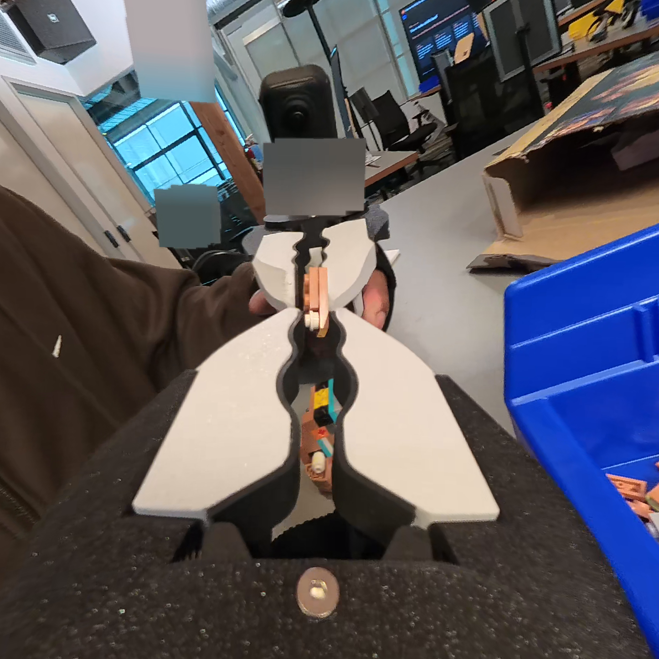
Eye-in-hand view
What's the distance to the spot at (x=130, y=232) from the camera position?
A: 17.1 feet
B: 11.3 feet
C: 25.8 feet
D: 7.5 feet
B
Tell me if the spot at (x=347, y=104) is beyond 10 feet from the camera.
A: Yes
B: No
B
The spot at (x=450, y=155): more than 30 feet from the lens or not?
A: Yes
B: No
B
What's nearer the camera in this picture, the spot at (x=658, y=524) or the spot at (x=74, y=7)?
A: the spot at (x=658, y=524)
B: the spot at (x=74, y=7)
A
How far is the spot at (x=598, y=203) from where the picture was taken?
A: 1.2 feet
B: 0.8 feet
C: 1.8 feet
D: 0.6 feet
A
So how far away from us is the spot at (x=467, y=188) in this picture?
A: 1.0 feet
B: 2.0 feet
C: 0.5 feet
B
